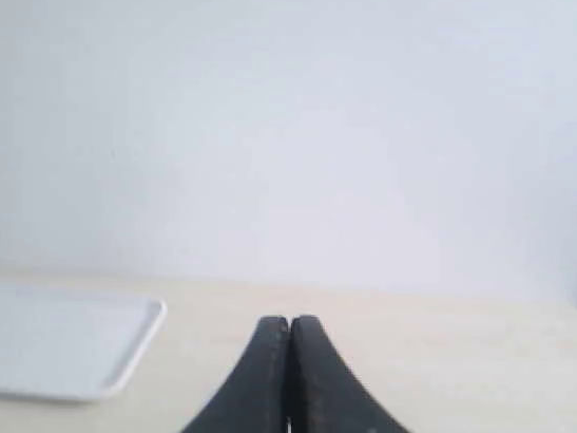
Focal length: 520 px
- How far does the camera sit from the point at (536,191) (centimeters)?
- Around 62.0 centimetres
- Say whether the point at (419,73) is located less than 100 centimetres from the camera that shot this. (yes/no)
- Yes
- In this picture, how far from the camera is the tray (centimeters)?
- Around 51.3 centimetres
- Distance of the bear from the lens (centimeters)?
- Not in the image
